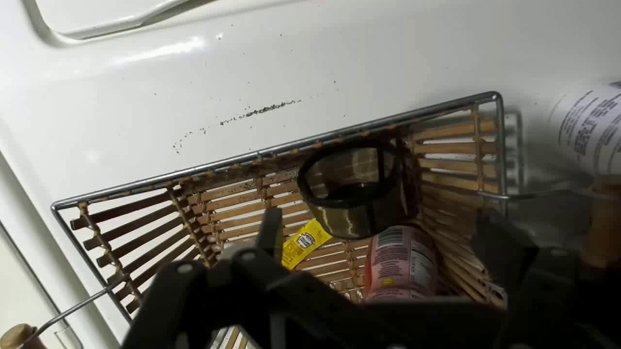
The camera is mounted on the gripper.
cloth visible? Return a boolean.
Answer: False
what depth is the yellow packet at
Measure in mm. Tell me briefly. Answer can't see it if you can't see it.
Answer: 381 mm.
Find the dark round cup. Give the pixel, then the depth in mm. Answer can't see it if you can't see it.
Answer: (x=335, y=218), 285 mm
